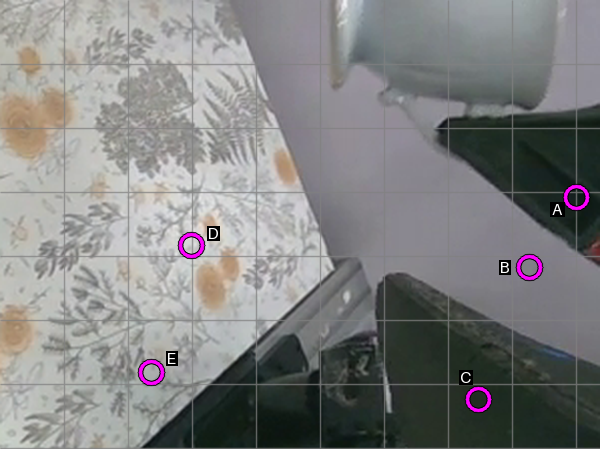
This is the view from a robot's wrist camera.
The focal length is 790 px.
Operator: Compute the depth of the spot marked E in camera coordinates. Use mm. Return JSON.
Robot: {"estimate_mm": 568}
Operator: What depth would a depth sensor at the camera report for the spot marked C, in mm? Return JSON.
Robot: {"estimate_mm": 110}
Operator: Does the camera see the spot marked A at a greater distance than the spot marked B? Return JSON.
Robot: {"estimate": false}
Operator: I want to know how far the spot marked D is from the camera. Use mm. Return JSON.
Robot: {"estimate_mm": 654}
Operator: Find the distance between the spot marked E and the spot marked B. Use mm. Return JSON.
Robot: {"estimate_mm": 435}
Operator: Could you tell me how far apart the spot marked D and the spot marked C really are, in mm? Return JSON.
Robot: {"estimate_mm": 555}
